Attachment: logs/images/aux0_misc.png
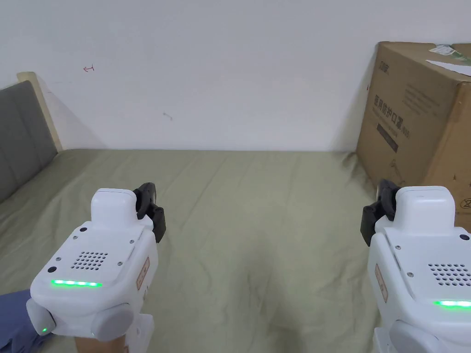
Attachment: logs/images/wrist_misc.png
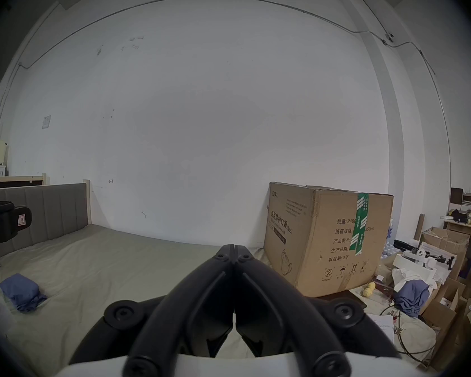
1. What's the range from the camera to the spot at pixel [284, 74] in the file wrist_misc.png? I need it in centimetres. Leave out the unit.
107.1
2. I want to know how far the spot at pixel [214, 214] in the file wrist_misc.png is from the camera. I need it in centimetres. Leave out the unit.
112.9
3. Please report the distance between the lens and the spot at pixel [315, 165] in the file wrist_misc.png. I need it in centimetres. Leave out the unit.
115.5
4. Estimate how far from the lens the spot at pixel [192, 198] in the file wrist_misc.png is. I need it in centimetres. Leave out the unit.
110.8
